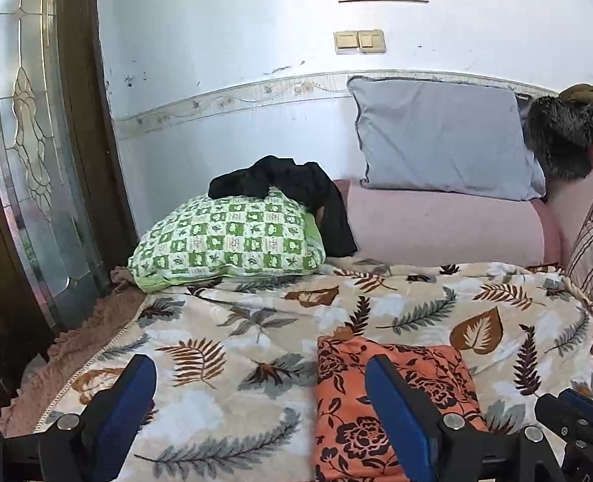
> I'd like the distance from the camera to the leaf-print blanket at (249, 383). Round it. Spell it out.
Forty-nine centimetres.
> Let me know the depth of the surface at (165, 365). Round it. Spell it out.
Fifty-three centimetres.
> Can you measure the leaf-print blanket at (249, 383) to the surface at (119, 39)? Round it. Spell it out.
One hundred fifty centimetres.
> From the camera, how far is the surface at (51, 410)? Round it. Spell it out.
Thirty-eight centimetres.
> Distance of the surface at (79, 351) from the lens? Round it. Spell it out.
Fifty-five centimetres.
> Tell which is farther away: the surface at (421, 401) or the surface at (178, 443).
The surface at (178, 443).
